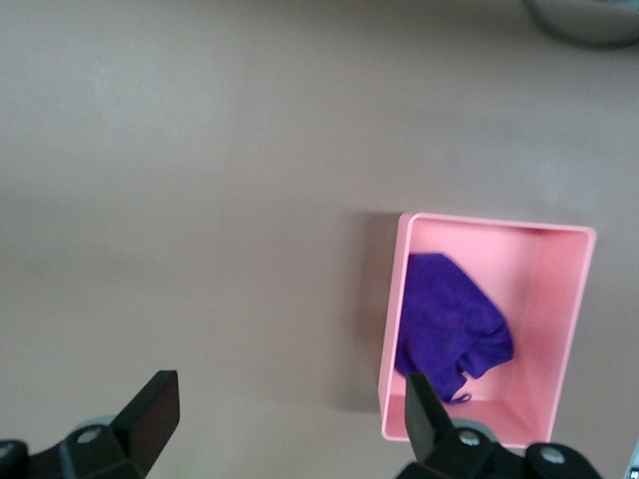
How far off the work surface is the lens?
0.582 m
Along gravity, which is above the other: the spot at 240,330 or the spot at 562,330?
The spot at 562,330
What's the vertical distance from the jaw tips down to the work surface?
0.431 m
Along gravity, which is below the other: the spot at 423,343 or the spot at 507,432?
The spot at 423,343
